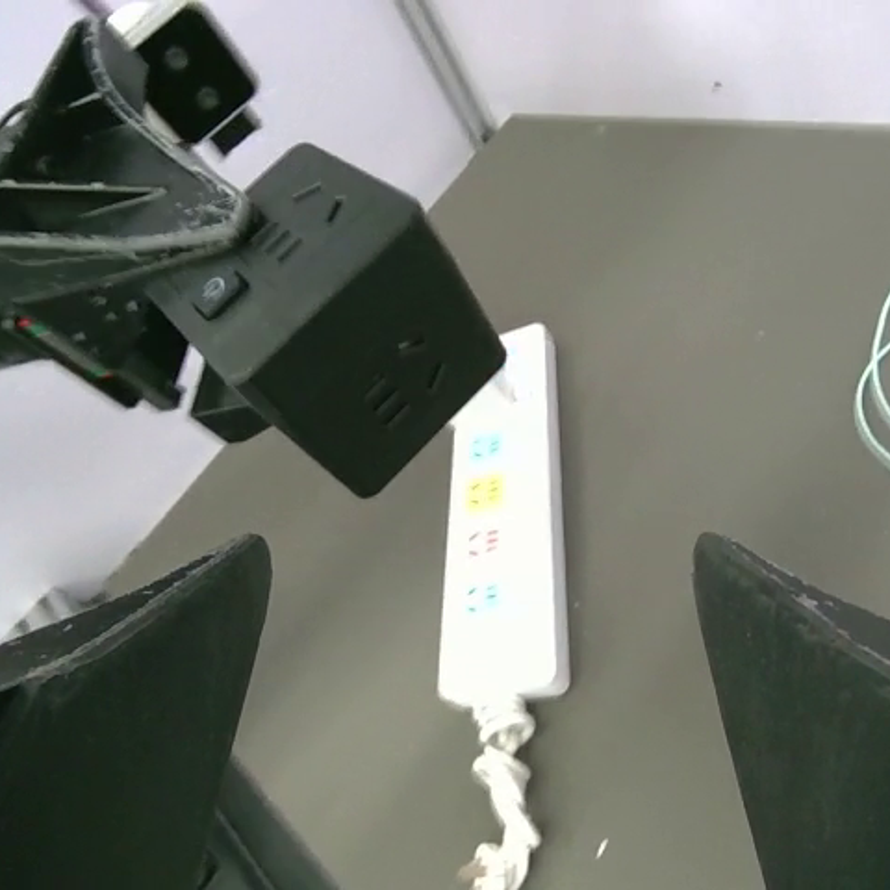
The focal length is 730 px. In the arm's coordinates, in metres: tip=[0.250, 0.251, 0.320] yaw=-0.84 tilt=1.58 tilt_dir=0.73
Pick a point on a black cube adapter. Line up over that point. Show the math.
Black cube adapter: pixel (343, 323)
Where the gripper would land: (740, 851)
Error right in the picture ~ -0.020 m
Error up in the picture ~ 0.046 m
Picture right, in the arm's axes = (cos(yaw), sin(yaw)) = (cos(-0.84), sin(-0.84)) = (0.667, -0.745)
Picture up, in the arm's axes = (-sin(yaw), cos(yaw)) = (0.745, 0.667)
Move = error right * picture right + error up * picture up = -0.020 * (0.667, -0.745) + 0.046 * (0.745, 0.667) = (0.021, 0.046) m
Target = tip + move = (0.250, 0.251) + (0.021, 0.046) = (0.271, 0.297) m
Distance to move = sqrt(0.021**2 + 0.046**2) = 0.051 m
Lined up before the move (within 0.02 m)? 0.051 >= 0.02, so no
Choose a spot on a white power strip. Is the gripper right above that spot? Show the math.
White power strip: pixel (505, 607)
Where the gripper would land: (740, 851)
Error right in the picture ~ -0.113 m
Error up in the picture ~ 0.145 m
Picture right, in the arm's axes = (cos(yaw), sin(yaw)) = (cos(-0.84), sin(-0.84)) = (0.667, -0.745)
Picture up, in the arm's axes = (-sin(yaw), cos(yaw)) = (0.745, 0.667)
Move = error right * picture right + error up * picture up = -0.113 * (0.667, -0.745) + 0.145 * (0.745, 0.667) = (0.033, 0.181) m
Target = tip + move = (0.250, 0.251) + (0.033, 0.181) = (0.283, 0.432) m
Distance to move = sqrt(0.033**2 + 0.181**2) = 0.184 m
Lined up (within 0.02 m)? 0.184 >= 0.02, so no
